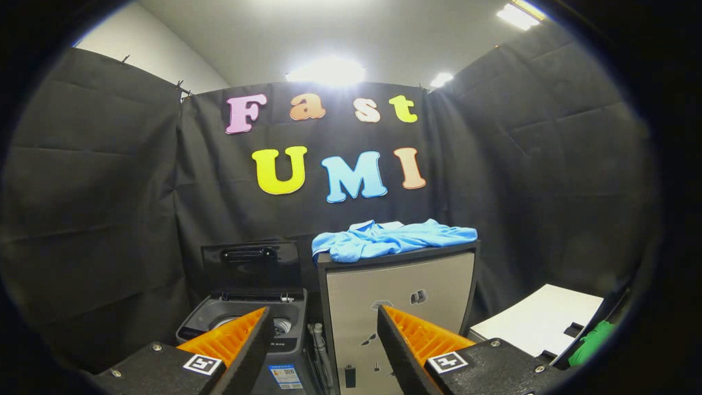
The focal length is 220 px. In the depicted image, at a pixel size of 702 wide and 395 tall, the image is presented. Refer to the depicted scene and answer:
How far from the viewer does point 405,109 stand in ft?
4.834

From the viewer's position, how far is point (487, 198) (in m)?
1.104

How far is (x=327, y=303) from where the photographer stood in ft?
1.493

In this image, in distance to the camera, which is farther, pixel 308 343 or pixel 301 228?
pixel 301 228

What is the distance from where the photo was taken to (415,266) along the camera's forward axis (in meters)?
0.472

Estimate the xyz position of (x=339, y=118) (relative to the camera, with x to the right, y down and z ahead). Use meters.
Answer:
(-0.065, -0.588, 1.368)

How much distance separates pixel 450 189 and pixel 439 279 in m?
0.996

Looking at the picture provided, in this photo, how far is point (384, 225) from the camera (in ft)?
2.291

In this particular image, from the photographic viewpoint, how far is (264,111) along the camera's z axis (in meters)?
1.257

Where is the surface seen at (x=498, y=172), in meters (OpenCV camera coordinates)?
(0.823, -0.178, 1.045)

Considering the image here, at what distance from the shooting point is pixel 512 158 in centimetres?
96.4

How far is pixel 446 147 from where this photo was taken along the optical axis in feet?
4.564

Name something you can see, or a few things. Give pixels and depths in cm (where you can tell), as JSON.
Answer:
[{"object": "light blue garment", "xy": [389, 238], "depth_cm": 51.9}, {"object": "beige cabinet", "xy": [386, 284], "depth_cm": 46.6}, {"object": "white tabletop", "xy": [540, 317]}, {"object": "grey hose", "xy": [320, 350]}, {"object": "washing machine", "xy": [269, 344]}]

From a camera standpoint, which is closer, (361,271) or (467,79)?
(361,271)

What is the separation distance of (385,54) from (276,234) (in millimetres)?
2603

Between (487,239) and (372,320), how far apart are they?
0.941 metres

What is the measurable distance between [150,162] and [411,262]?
3.975 ft

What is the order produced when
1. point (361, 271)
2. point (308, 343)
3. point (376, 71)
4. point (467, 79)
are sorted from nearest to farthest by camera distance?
point (361, 271) → point (308, 343) → point (467, 79) → point (376, 71)
